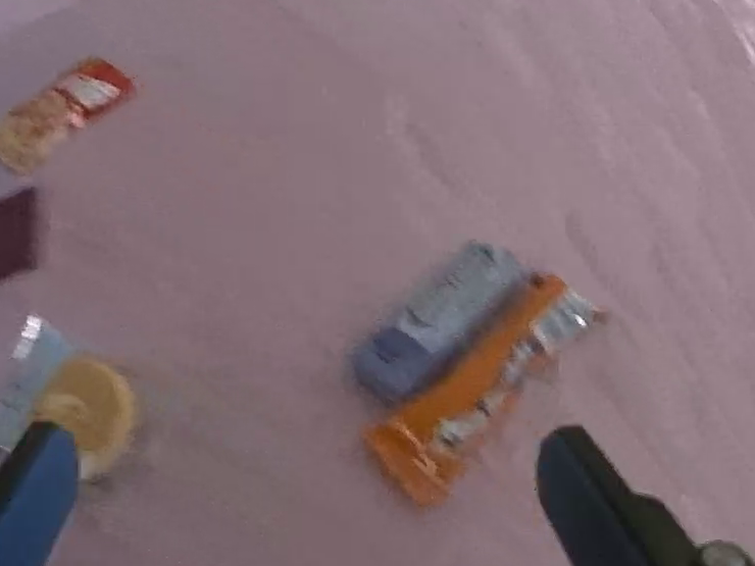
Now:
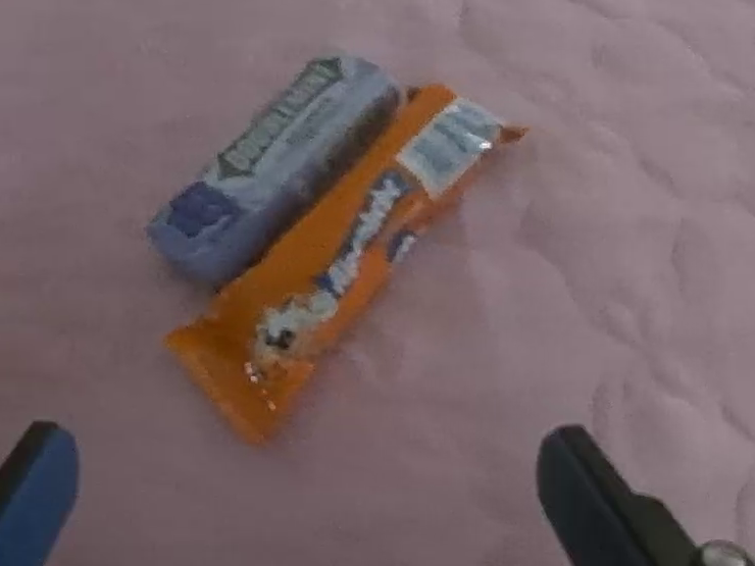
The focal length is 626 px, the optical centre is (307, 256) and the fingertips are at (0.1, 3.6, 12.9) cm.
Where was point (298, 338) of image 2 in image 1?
[461, 440]
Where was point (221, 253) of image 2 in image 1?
[411, 378]
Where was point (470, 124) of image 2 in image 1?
[576, 309]
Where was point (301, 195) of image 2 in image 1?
[463, 343]
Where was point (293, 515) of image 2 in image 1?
[442, 558]
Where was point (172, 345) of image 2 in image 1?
[365, 439]
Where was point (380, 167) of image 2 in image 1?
[518, 331]
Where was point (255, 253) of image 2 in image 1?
[432, 380]
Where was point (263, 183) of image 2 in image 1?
[438, 332]
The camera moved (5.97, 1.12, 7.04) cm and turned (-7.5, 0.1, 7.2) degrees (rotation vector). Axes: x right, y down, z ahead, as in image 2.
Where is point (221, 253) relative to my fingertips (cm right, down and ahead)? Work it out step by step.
Match in image 1: (411, 378)
Lens distortion: small
With the camera's turn undone = (411, 378) rotated by (7.5, -0.1, -7.2) degrees = (417, 281)
Disparity in x = 417 - 221 = 196 px
Pixels from centre = 417 - 307 = 110 px
Depth = (focal length * move right - pixels from centre * move ahead) / disparity = (626 * 5.97 - 110 * 7.04) / 196 = (3737.22 - 774.4) / 196 = 2962.82 / 196 = 15.1 cm
Right of the camera = (x - centre x) * depth / focal length = (221 - 307) * 15.1 / 626 = -2.1 cm
Down from the camera = (y - centre y) * depth / focal length = (253 - 256) * 15.1 / 626 = -0.1 cm
From the fingertips = (right, down, depth) - fingertips = (-2.1, -0.1, 15.1) - (0.1, 3.6, 12.9) = (-2.2, -3.7, 2.2) cm
Between the fingers? no
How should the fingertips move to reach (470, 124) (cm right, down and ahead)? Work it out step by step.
Match in image 1: (576, 309)
Lens distortion: too large to triangulate
Depth by eye ≈ 14.8 cm
Right of the camera ≈ 4.0 cm
Down from the camera ≈ -3.2 cm
From the fingertips = (right, down, depth) - fingertips = (4.0, -3.2, 14.8) - (0.1, 3.6, 12.9) = (3.9, -6.8, 1.9) cm
Between the fingers? no
